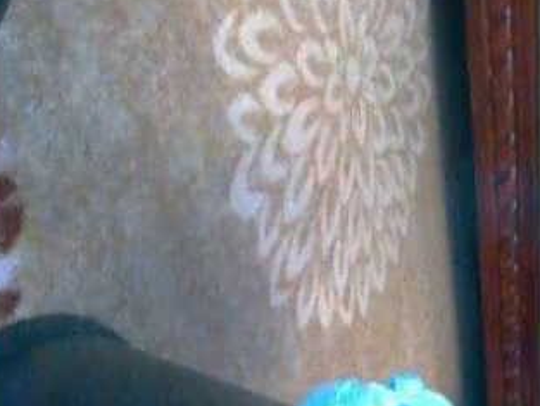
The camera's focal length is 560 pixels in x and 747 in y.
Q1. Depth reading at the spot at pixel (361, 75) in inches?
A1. Around 25.7in

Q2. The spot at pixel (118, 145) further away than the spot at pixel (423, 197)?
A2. No

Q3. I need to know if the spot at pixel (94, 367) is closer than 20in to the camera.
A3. Yes

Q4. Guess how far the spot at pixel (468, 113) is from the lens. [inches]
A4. Around 36.9in

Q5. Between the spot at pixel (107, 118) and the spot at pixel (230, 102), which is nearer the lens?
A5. The spot at pixel (107, 118)

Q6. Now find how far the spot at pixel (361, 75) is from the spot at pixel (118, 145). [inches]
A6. Around 13.4in

